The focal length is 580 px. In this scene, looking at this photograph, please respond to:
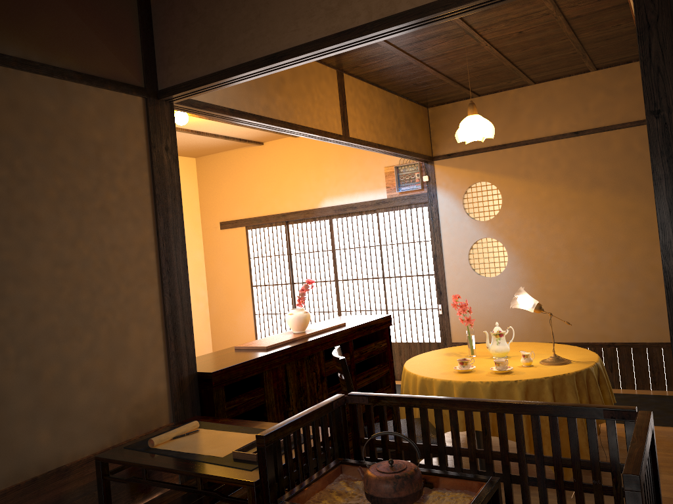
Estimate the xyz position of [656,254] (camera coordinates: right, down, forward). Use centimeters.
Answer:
(292, 18, 533)

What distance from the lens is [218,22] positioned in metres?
2.87

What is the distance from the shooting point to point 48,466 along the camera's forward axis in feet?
7.92

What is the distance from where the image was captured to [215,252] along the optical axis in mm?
8121

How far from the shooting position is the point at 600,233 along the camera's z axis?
18.3 feet

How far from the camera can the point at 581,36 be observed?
4.56 metres

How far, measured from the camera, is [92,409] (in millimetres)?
2609

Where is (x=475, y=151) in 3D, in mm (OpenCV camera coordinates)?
(1472, -890, 6171)

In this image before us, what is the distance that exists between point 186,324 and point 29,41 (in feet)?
5.05

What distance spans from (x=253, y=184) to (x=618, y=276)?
4.52 meters

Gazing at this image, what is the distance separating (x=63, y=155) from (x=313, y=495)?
1.80 m

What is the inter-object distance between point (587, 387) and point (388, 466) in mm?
2115

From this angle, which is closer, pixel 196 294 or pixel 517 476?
pixel 517 476

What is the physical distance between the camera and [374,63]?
474 centimetres

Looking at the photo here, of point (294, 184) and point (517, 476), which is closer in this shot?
point (517, 476)

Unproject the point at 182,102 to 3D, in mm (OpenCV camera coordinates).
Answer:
(-858, -739, 3244)

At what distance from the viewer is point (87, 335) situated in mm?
2621

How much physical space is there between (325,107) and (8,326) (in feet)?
9.51

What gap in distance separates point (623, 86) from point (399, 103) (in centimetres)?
208

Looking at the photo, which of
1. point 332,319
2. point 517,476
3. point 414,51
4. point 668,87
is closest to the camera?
point 668,87

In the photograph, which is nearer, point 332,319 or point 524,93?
point 332,319

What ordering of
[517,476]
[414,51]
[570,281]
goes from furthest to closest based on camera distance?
[570,281], [414,51], [517,476]

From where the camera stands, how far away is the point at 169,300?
3032mm
